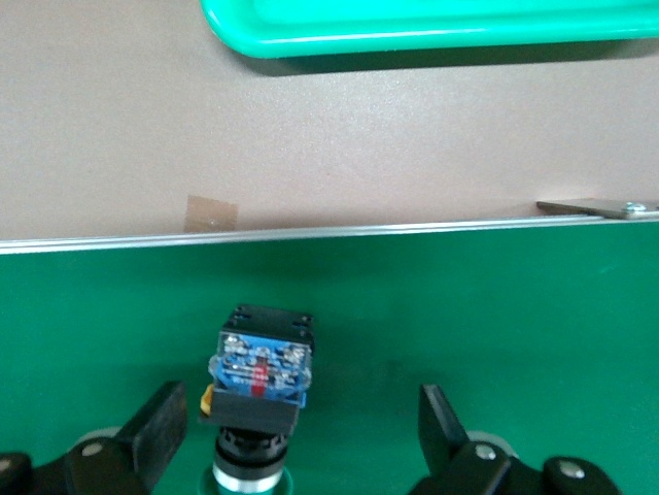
Along the camera's viewing axis, pixel <355, 196> is 23 centimeters out.
The scene depth at pixel <396, 172> is 22 centimeters.
Ranking pixel <385, 151> and pixel <45, 472> by depth, the farther comes out as pixel <385, 151>.
Between pixel <440, 276> and pixel <132, 157>, the lens is nearest to pixel <440, 276>.
From the lens, pixel <429, 292> is about 16 centimeters away.
